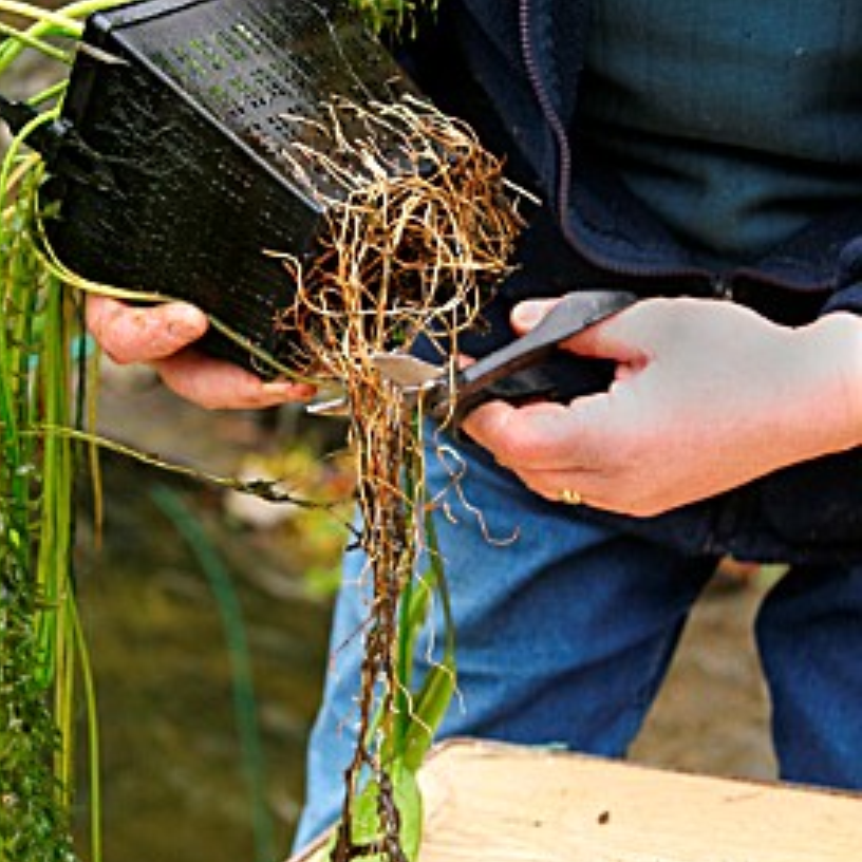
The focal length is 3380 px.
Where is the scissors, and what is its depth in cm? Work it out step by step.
Position in the image: (508, 366)
Edges: (308, 410), (635, 299)
Apparent size = √((635 − 308)² + (410 − 299)²) = 345 px
Physical size ≈ 16.4 cm
Depth = focal length × physical size ÷ apparent size = 3380 × 16.4 ÷ 345 = 160.7 cm
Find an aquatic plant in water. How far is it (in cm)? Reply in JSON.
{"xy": [14, 562], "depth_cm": 162.3}
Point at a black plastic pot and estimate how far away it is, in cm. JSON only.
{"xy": [210, 141], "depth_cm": 151.1}
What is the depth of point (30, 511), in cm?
163.7
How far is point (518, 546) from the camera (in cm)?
187.9
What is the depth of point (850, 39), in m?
1.714
